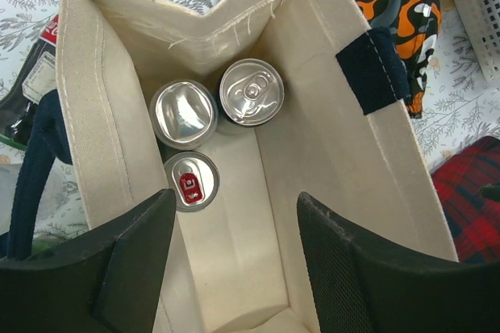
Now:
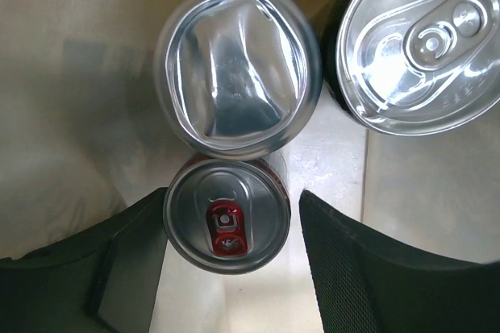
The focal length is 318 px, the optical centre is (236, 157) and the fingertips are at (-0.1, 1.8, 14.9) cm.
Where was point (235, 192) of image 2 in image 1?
[192, 168]
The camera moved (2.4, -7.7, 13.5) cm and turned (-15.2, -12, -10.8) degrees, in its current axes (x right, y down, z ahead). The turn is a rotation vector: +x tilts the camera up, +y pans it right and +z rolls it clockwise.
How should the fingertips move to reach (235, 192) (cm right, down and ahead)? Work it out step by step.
In image 1: (192, 168)
Lens distortion: small
With the camera's turn undone = (192, 168) rotated by (15.2, 12, 10.8) degrees = (265, 80)
Parallax in y = 80 - 192 = -112 px
Pixels from centre = 80 - 157 = -77 px
Depth = (focal length · move down - pixels from centre · move ahead) / parallax = (318 · (-7.7) - (-77) · 13.5) / (-112) = (-2448.6 - (-1039.5)) / (-112) = -1409.1 / (-112) = 12.6 cm
Right of the camera = (x - centre x) · depth / focal length = (235 - 236) · 12.6 / 318 = 0.0 cm
Down from the camera = (y - centre y) · depth / focal length = (192 - 157) · 12.6 / 318 = 1.4 cm
From the fingertips = (right, down, depth) - fingertips = (0.0, 1.4, 12.6) - (-0.1, 1.8, 14.9) = (0.1, -0.4, -2.3) cm
Would closing now pinch that exact spot? no
